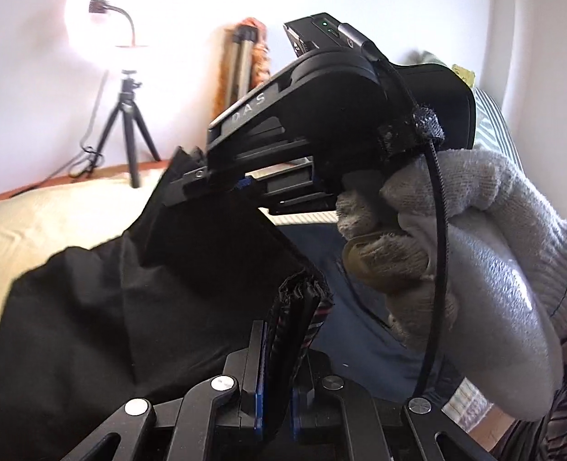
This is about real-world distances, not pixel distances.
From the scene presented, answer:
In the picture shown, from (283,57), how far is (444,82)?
556 mm

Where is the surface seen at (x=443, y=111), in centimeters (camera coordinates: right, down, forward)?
(5.9, -4.6, 8.8)

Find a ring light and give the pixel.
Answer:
(128,103)

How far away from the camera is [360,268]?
10.4 cm

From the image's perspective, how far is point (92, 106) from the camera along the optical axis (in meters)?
0.404

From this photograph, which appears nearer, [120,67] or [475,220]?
[475,220]

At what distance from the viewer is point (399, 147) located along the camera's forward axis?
91 mm

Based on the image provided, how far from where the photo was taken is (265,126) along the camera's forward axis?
11.1 cm

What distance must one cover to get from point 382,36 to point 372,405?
827mm

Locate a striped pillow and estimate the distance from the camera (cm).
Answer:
(493, 121), 71.2 cm

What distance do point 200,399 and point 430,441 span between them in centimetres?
6.4

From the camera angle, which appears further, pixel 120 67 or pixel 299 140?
pixel 120 67

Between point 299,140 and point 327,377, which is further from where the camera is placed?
point 299,140

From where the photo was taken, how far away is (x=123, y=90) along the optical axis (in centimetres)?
36.9

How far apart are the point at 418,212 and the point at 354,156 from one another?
0.035 m

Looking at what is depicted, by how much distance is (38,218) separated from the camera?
29.1 cm

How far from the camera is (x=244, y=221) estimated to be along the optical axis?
0.534ft

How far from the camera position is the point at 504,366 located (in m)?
0.067

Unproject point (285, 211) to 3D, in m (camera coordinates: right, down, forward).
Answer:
(0.001, -0.013, 0.189)
